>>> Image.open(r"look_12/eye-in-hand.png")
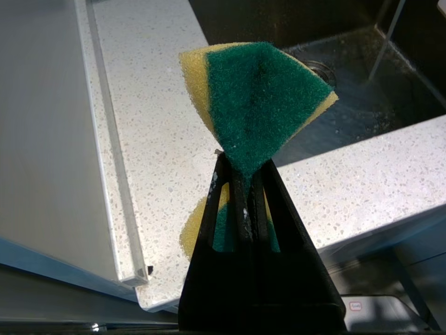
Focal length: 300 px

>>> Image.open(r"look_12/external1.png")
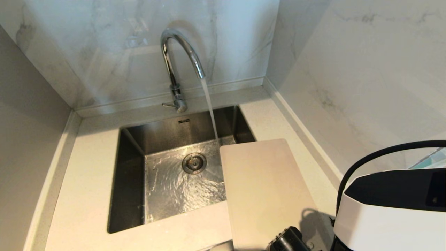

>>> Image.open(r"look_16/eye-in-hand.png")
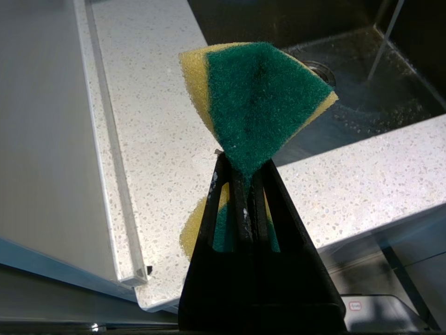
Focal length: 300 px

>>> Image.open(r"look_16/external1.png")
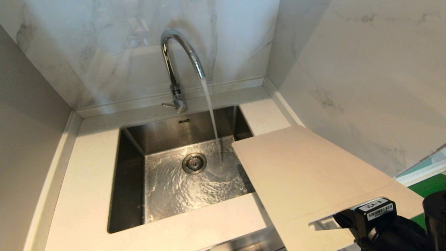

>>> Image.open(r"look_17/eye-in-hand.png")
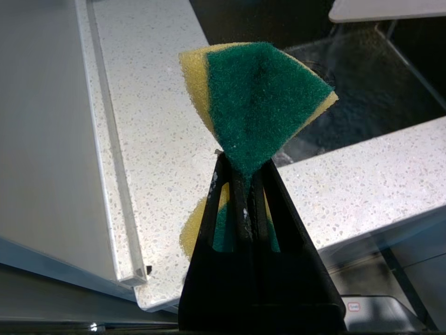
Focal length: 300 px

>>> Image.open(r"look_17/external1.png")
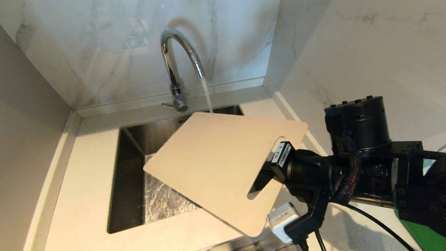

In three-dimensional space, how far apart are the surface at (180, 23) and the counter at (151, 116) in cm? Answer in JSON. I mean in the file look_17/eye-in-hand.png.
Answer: {"value_cm": 19.8}
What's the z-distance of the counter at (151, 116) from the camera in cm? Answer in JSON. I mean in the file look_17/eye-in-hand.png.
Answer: {"value_cm": 39.2}
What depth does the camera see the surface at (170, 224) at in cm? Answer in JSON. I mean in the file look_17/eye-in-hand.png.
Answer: {"value_cm": 32.2}
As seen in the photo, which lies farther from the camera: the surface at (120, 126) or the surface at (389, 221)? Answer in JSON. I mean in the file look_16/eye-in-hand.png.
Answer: {"value": "surface at (120, 126)"}
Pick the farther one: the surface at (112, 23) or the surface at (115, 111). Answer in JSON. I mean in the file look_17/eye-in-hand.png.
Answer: {"value": "surface at (112, 23)"}
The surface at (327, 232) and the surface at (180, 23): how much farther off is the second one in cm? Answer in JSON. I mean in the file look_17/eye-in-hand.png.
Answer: {"value_cm": 18.4}
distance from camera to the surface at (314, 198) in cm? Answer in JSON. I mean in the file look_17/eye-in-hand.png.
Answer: {"value_cm": 32.4}
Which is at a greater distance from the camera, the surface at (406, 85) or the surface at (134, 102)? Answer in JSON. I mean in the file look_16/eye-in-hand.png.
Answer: {"value": "surface at (406, 85)"}
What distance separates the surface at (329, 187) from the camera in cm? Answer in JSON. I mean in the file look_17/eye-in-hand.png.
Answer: {"value_cm": 32.9}
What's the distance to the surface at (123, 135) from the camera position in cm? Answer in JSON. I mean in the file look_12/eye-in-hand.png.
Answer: {"value_cm": 37.9}
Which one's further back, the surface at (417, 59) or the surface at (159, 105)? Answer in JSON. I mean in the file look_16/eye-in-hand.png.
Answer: {"value": "surface at (417, 59)"}
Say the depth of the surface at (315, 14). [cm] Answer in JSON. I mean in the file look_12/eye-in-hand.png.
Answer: {"value_cm": 70.9}
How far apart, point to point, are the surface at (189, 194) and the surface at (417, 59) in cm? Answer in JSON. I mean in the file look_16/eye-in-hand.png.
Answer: {"value_cm": 68.0}
